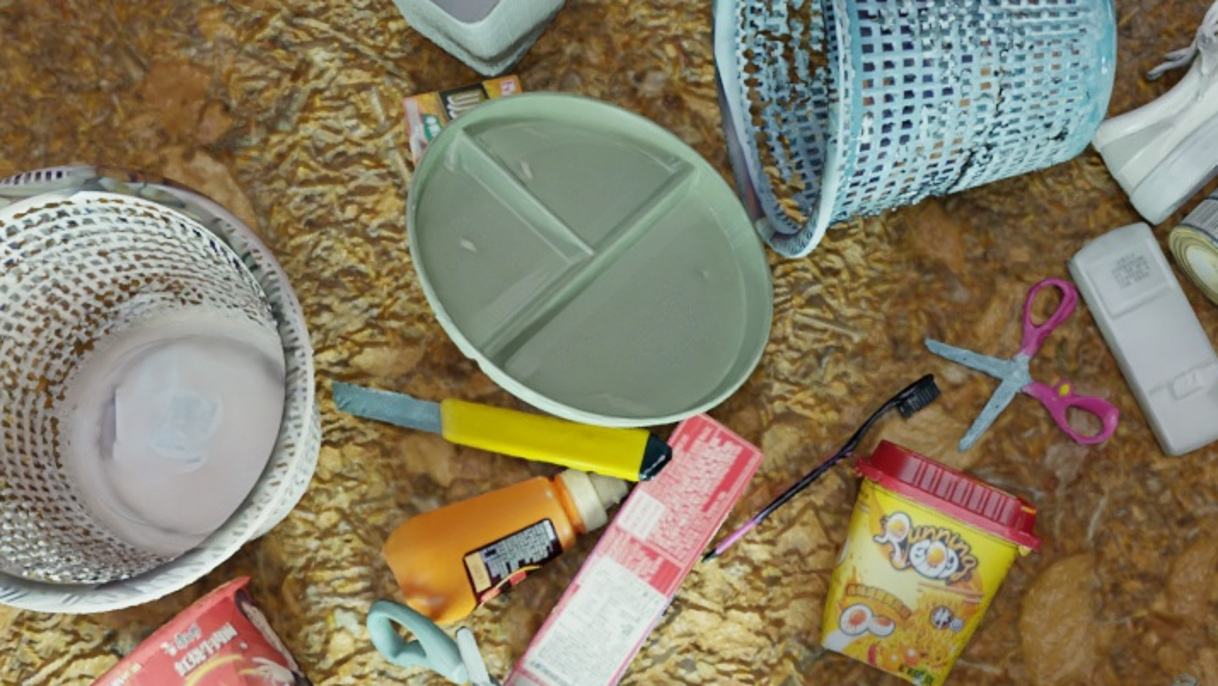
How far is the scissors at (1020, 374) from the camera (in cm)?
100.2
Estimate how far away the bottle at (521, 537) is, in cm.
94.5
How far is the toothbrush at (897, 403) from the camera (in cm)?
98.5
